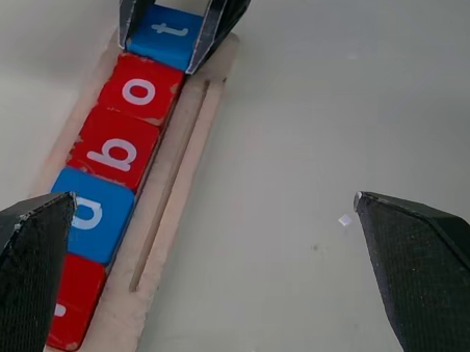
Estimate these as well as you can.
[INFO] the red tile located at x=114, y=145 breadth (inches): 1.2
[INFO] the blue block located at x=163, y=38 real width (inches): 1.1
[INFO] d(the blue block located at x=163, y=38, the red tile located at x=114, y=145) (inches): 2.3
